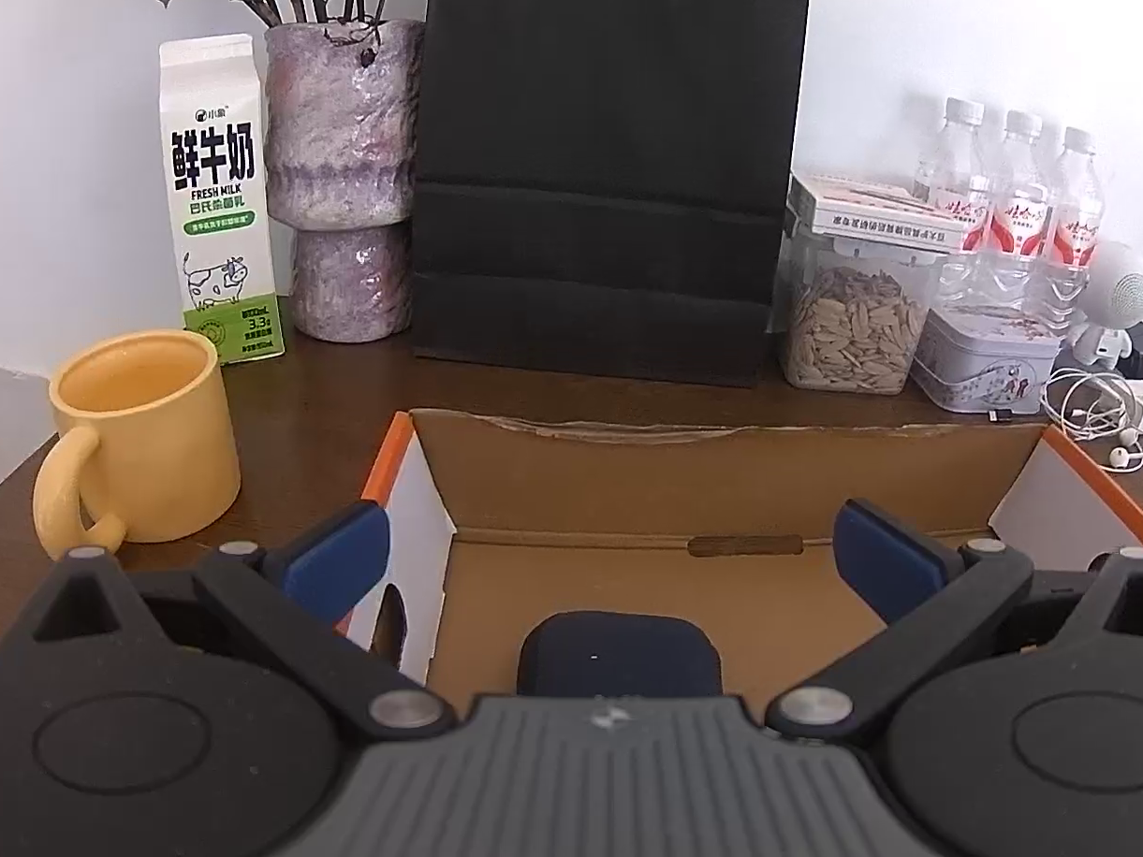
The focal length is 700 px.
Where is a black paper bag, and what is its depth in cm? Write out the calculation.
Position in the image: (608, 139)
Endpoints: (418, 117), (792, 155)
Span in pixels = sqrt((792 - 418)^2 + (155 - 117)^2) = 376 px
Real span ≈ 24.9 cm
Depth = focal length * real span / span in pixels = 700 * 24.9 / 376 = 46.4 cm
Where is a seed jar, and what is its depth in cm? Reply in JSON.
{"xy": [857, 308], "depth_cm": 47.1}
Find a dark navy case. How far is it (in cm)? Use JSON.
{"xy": [620, 654], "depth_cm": 22.6}
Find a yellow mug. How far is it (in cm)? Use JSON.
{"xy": [140, 439], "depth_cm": 25.9}
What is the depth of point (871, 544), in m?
0.119
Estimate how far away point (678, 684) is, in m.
0.215
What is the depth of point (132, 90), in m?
0.531
